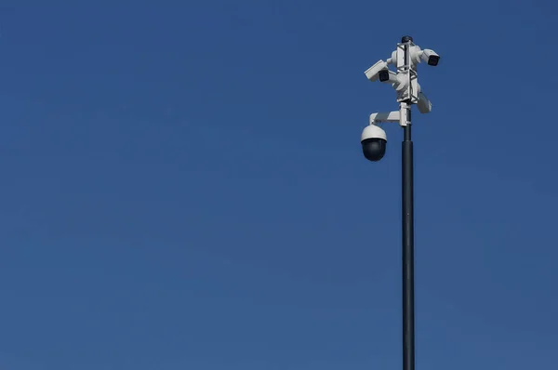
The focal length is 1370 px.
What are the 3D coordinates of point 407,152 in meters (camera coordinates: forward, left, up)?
(18.67, -1.75, 0.44)

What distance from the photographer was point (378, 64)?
1944 centimetres

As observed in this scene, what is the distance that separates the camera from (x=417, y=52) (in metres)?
19.5

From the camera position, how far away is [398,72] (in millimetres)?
19469

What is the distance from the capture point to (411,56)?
19.5 meters

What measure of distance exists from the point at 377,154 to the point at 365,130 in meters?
0.39

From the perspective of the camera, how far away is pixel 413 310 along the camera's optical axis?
18.0 meters

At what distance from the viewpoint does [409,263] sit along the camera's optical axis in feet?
59.5

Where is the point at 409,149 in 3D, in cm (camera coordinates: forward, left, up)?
(1872, -178, 49)

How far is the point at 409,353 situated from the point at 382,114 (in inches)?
140

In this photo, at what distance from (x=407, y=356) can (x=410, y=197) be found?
2158mm

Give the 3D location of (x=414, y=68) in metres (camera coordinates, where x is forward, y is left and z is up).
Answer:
(19.47, -1.92, 1.66)

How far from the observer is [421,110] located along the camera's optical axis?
1980cm

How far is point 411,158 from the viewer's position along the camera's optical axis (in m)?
18.6

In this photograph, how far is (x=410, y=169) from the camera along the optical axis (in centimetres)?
1856
